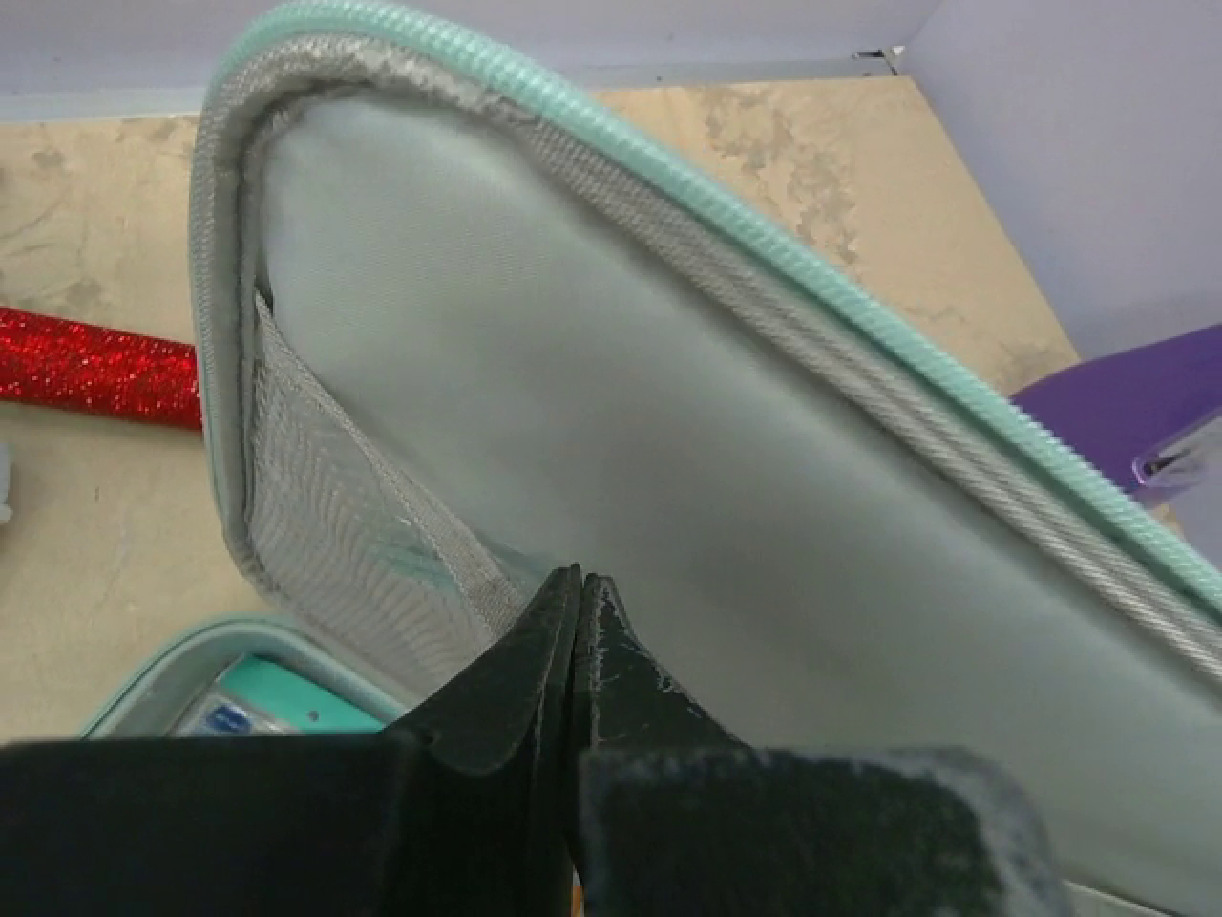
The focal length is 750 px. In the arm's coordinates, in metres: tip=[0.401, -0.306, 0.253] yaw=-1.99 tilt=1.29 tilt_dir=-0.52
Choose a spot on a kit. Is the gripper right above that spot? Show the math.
Kit: pixel (506, 348)
Going straight down, the gripper lands at: (445, 712)
Gap right in the image ≈ -0.024 m (as if seen from straight overhead; perspective puts the point's pixel right of the landing spot)
Gap up in the image ≈ 0.027 m
Image right, in the arm's axes = (cos(yaw), sin(yaw)) = (cos(-1.99), sin(-1.99)) = (-0.407, -0.913)
Image up, in the arm's axes = (-sin(yaw), cos(yaw)) = (0.913, -0.407)
Move = gap right · image right + gap up · image up = -0.024 · (-0.407, -0.913) + 0.027 · (0.913, -0.407) = (0.034, 0.011) m
New position = tip + move = (0.401, -0.306) + (0.034, 0.011) = (0.435, -0.295) m
Distance to move = √(0.034² + 0.011²) = 0.036 m
Lined up (within 0.02 m)? 0.036 ≥ 0.02, so no
